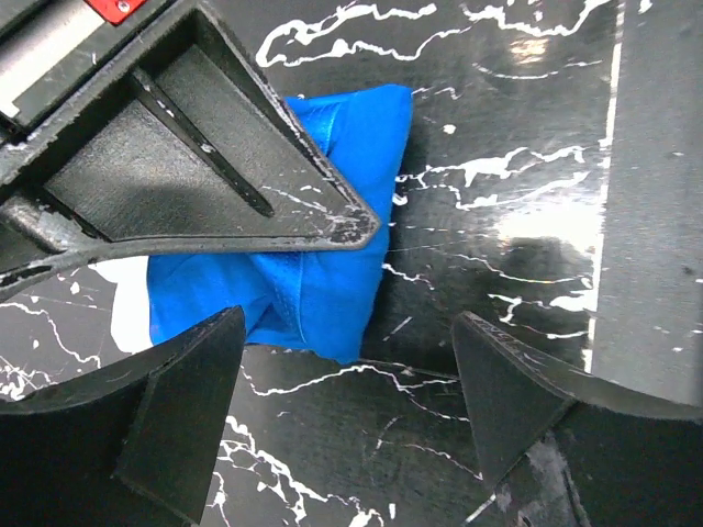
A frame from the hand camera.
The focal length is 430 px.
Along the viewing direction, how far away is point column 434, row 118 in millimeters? The camera is 163 millimetres from point column 434, row 118.
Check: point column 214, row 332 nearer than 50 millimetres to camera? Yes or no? no
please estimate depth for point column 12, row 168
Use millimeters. 83 millimetres, roughly.
